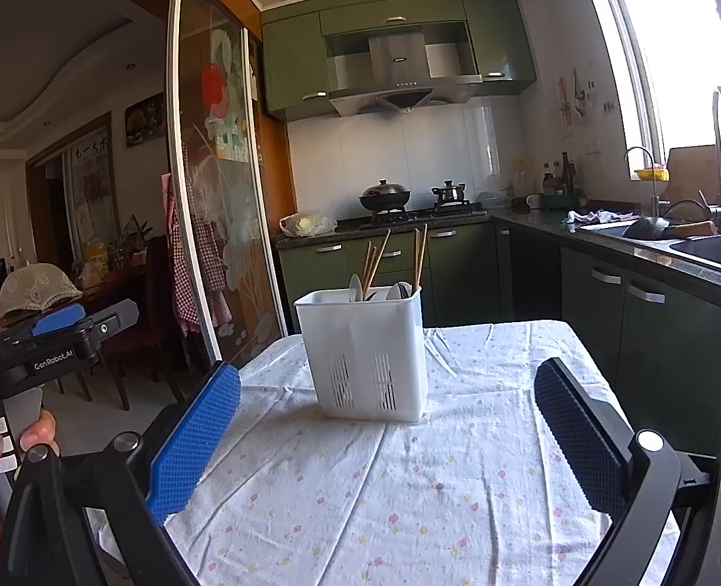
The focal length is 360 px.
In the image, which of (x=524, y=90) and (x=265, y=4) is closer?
(x=265, y=4)

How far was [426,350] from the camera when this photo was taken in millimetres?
617

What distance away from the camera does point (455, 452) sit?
35.3 cm

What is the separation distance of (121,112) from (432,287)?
3.120m

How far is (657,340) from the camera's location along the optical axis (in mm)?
583

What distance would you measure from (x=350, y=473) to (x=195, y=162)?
1.365 meters

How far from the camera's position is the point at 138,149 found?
260.8 centimetres

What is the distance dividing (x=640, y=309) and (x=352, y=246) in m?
1.603

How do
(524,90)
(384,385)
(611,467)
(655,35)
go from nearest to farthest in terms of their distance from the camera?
(611,467) → (384,385) → (655,35) → (524,90)

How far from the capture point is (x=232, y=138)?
1.662 meters

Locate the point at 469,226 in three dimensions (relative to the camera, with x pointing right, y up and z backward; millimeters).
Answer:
(615, 372, -1962)

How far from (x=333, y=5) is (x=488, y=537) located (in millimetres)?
2605

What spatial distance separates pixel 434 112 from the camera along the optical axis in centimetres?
230.8

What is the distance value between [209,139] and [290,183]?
1126 mm

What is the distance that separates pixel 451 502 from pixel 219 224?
4.904 ft

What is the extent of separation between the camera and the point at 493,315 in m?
2.103

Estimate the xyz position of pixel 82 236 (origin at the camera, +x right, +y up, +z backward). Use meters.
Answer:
(-2.989, 0.528, -3.014)

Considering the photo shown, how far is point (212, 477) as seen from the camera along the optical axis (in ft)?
1.163

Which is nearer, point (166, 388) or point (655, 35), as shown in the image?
point (655, 35)

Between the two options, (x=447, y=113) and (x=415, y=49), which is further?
(x=447, y=113)

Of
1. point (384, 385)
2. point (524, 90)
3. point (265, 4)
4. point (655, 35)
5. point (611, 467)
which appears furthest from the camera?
point (524, 90)

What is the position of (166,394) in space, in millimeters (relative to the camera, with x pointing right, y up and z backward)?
(-1251, -669, -2048)

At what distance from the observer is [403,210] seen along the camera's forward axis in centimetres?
222.7
